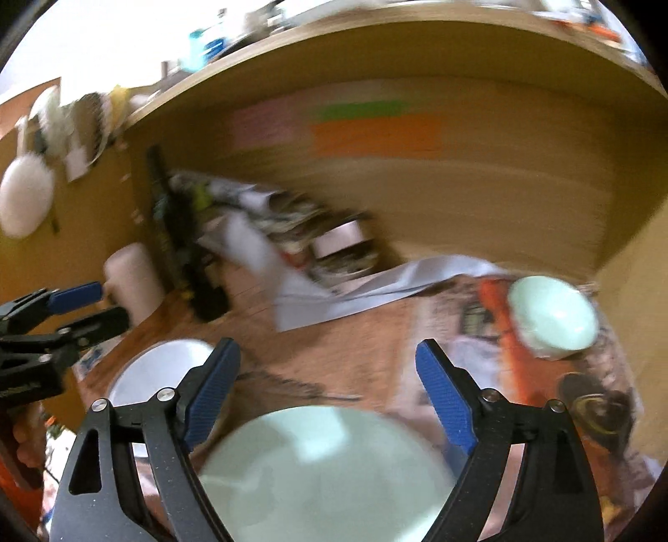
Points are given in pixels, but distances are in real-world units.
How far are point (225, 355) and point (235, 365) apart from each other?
0.033 feet

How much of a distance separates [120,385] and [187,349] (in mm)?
97

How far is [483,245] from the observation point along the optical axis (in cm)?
34.9

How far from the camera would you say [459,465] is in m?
0.15

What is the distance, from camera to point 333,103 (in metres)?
0.33

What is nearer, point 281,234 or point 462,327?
point 462,327

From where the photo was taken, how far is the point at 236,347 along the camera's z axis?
0.11m

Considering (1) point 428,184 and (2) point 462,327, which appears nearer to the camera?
(2) point 462,327

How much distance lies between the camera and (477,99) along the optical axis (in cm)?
24.1

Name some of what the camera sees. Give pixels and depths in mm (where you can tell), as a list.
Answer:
- pale green bowl (553, 317)
- white plate (154, 371): 232 mm
- pale green plate (325, 471): 167 mm

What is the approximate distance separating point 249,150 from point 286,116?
0.353 feet

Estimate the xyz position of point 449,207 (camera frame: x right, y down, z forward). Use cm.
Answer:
(18.7, -10.4, 34.7)

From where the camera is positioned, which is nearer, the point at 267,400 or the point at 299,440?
the point at 299,440

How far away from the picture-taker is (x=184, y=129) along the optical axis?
0.39 metres

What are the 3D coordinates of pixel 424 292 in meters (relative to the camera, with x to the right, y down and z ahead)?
(0.150, 0.024, 0.369)

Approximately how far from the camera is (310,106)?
1.147ft

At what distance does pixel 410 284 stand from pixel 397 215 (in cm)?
11.3

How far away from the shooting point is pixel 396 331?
31.2cm
